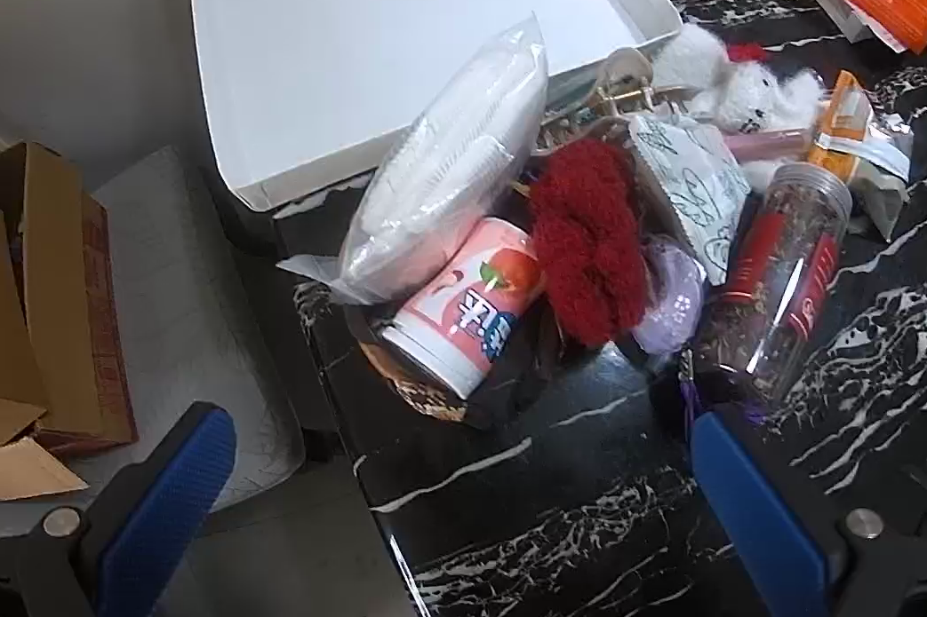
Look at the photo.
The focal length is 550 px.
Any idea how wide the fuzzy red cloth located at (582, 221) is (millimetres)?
I'd say 47 millimetres.
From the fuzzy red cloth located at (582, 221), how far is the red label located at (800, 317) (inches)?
About 5.1 inches apart.
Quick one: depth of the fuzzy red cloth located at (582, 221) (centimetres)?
The fuzzy red cloth located at (582, 221) sits about 24.4 centimetres away.
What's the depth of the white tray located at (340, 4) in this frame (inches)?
The depth is 15.2 inches.
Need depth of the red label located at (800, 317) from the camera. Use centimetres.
Maybe 24.3 centimetres.
